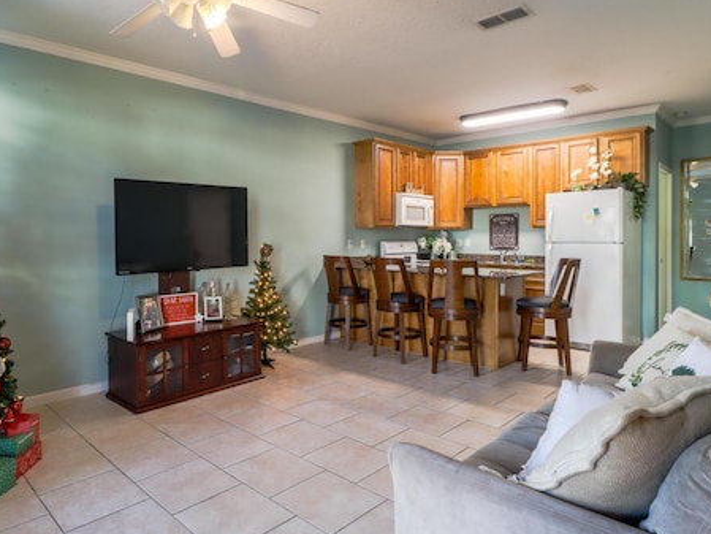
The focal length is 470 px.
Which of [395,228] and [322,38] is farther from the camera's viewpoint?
[395,228]

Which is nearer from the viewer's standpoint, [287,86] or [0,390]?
[0,390]

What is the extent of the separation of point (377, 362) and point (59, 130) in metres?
3.47

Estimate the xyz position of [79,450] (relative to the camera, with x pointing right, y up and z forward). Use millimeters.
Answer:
(-1627, -1083, 2640)

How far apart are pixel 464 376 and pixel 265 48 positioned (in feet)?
10.6

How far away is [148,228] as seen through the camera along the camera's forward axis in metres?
3.60

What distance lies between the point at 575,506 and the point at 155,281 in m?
3.62

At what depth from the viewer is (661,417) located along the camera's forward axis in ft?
3.65

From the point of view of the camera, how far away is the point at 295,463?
2.63 meters

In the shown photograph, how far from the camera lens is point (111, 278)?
3676 mm

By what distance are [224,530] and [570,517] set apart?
150cm

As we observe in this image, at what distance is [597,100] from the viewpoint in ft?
17.6

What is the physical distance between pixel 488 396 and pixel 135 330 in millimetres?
2774

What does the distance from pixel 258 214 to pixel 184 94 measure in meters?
1.36

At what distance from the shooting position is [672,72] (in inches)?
178

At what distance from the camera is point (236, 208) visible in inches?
169

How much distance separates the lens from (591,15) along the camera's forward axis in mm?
3267

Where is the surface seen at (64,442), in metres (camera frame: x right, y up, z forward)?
(-1.79, -1.08, 2.73)

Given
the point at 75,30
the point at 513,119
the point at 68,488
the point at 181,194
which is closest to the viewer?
the point at 68,488

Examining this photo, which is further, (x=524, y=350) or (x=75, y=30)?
(x=524, y=350)

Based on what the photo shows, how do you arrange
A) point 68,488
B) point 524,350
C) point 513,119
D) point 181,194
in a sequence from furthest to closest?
point 513,119 → point 524,350 → point 181,194 → point 68,488

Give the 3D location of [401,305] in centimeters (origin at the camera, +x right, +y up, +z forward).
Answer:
(42, -37, 470)

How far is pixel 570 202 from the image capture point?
5562mm
